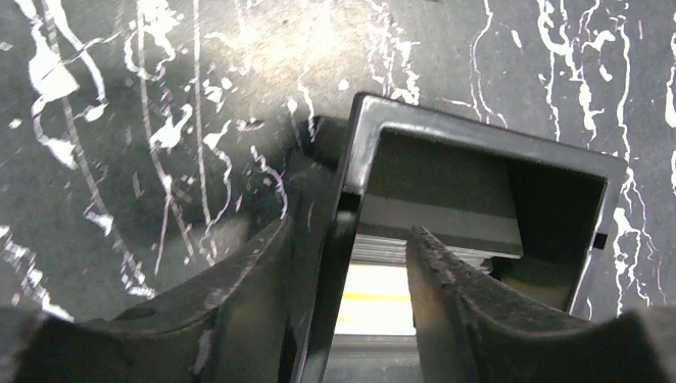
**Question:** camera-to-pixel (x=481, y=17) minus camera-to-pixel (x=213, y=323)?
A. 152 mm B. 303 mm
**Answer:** A.

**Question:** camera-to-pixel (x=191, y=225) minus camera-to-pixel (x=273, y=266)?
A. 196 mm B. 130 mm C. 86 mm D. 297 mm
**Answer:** C.

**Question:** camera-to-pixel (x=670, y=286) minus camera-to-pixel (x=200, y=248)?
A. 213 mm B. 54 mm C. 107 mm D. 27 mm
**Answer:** C.

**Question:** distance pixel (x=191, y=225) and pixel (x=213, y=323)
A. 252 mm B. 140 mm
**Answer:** B.

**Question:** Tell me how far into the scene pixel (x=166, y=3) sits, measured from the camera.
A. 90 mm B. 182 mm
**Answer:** B.

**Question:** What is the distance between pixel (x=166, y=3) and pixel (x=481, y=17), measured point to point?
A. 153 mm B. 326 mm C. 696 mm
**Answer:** A.

